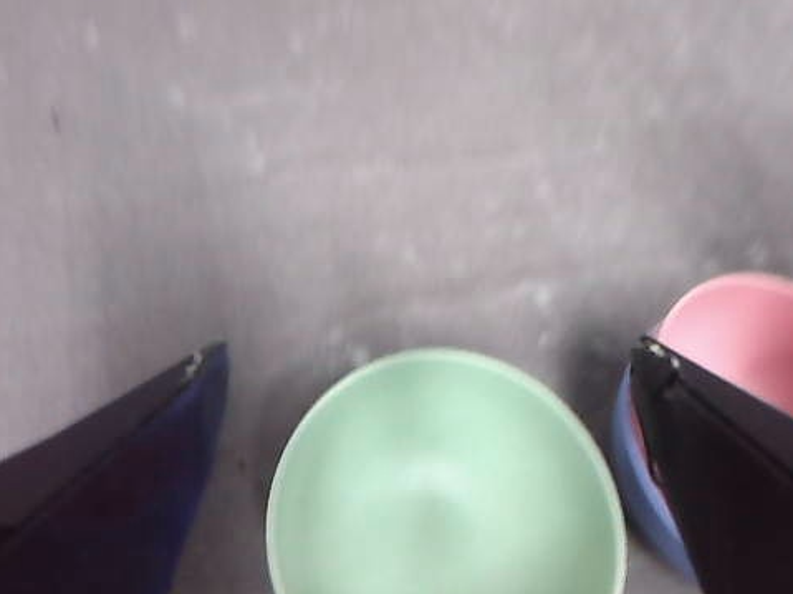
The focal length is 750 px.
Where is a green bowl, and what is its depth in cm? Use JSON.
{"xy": [439, 483], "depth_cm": 38.3}
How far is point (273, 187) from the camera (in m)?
0.501
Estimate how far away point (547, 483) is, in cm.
36.0
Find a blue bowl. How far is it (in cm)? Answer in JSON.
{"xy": [644, 502], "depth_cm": 35.3}
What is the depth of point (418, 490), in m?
0.381
